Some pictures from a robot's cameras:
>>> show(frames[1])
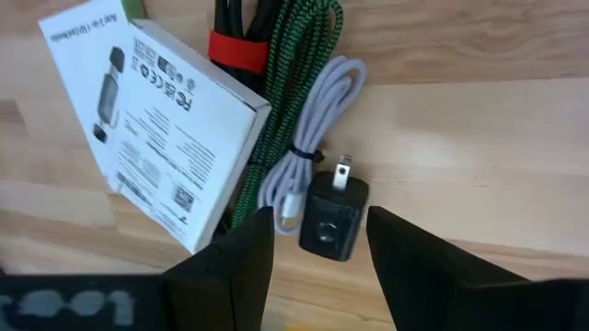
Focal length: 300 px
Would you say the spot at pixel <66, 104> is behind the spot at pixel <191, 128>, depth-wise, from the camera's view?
Yes
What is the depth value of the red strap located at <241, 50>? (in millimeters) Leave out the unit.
145
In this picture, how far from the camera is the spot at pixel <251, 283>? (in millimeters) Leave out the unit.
72
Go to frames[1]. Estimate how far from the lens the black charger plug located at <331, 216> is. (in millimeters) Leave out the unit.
155
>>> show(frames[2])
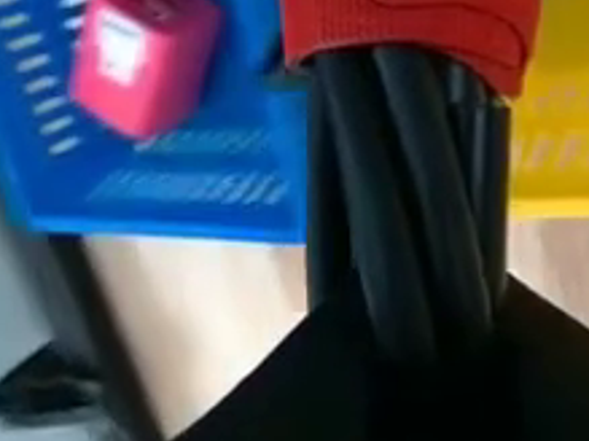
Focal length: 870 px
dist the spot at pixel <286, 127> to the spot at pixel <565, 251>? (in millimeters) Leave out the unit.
93
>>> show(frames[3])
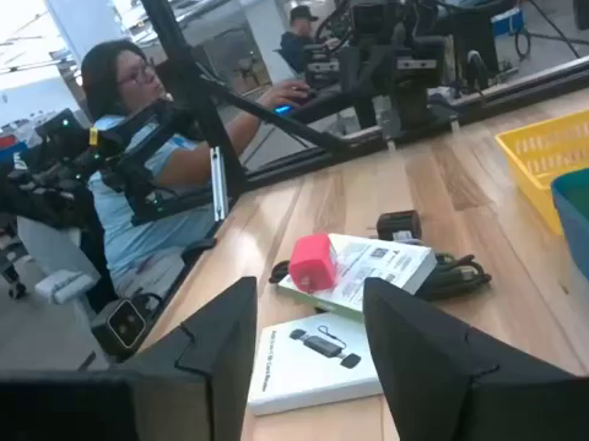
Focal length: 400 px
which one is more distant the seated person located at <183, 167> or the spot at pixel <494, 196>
seated person located at <183, 167>
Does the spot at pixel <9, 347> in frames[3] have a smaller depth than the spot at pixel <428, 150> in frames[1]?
No
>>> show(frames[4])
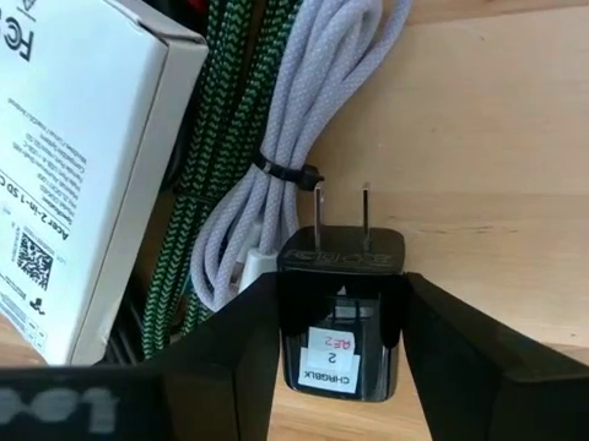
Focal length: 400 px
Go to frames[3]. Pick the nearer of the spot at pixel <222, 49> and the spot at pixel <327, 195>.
spot at pixel <327, 195>
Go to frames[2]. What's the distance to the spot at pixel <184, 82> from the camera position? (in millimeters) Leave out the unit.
261
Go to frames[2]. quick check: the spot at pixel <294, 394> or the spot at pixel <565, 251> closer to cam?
spot at pixel <294, 394>
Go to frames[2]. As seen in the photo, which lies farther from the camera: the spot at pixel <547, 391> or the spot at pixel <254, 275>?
spot at pixel <254, 275>
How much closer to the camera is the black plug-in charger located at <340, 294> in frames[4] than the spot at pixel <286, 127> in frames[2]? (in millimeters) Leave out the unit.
113
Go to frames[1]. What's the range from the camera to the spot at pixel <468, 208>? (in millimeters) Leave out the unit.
159
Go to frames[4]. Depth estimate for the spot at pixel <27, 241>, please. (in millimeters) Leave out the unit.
114
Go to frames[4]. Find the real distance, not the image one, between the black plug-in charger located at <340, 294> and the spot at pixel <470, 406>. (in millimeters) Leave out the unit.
37
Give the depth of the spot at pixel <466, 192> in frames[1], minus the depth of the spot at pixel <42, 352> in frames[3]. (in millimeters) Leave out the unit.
-1852
